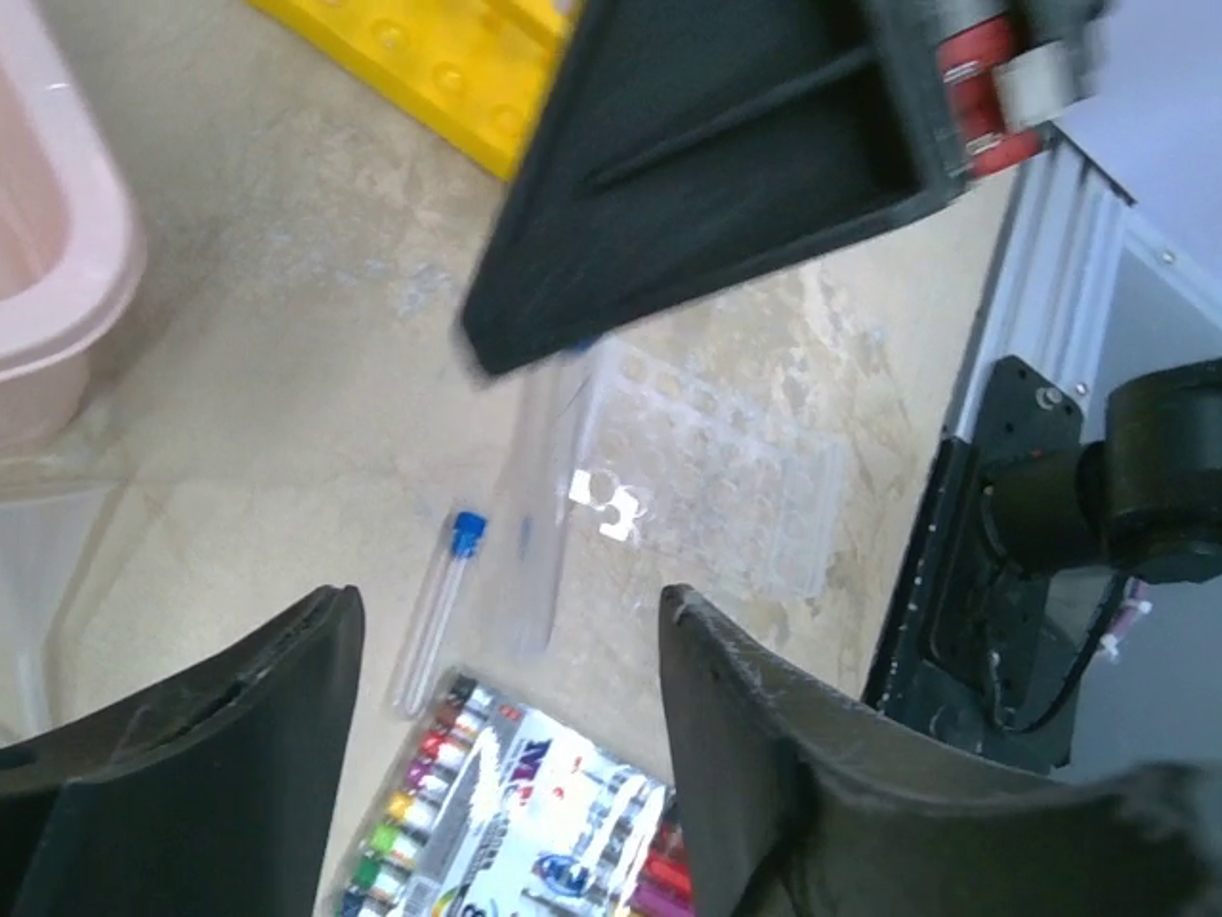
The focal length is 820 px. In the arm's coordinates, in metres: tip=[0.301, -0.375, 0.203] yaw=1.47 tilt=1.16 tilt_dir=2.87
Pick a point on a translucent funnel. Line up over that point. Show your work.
Translucent funnel: at (0, 535)
Spot straight below the gripper: (351, 664)
Error right in the image ≈ -0.122 m
Error up in the image ≈ 0.039 m
Image right, in the arm's axes = (cos(yaw), sin(yaw)) = (cos(1.47), sin(1.47)) = (0.101, 0.995)
Image up, in the arm's axes = (-sin(yaw), cos(yaw)) = (-0.995, 0.101)
Move = error right * image right + error up * image up = -0.122 * (0.101, 0.995) + 0.039 * (-0.995, 0.101) = (-0.051, -0.117) m
Goal = tip + move = (0.301, -0.375) + (-0.051, -0.117) = (0.250, -0.492) m
Distance to move = sqrt((-0.051)^2 + (-0.117)^2) = 0.128 m
Lined up already (within 0.02 m)? 0.128 >= 0.02, so no
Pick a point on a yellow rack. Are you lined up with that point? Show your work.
Yellow rack: at (457, 56)
Spot straight below the gripper: (351, 664)
Error right in the image ≈ 0.024 m
Error up in the image ≈ 0.275 m
Image right, in the arm's axes = (cos(yaw), sin(yaw)) = (cos(1.47), sin(1.47)) = (0.101, 0.995)
Image up, in the arm's axes = (-sin(yaw), cos(yaw)) = (-0.995, 0.101)
Move = error right * image right + error up * image up = 0.024 * (0.101, 0.995) + 0.275 * (-0.995, 0.101) = (-0.271, 0.052) m
Goal = tip + move = (0.301, -0.375) + (-0.271, 0.052) = (0.030, -0.323) m
Distance to move = sqrt((-0.271)^2 + 0.052^2) = 0.276 m
Lined up (within 0.02 m)? 0.276 >= 0.02, so no
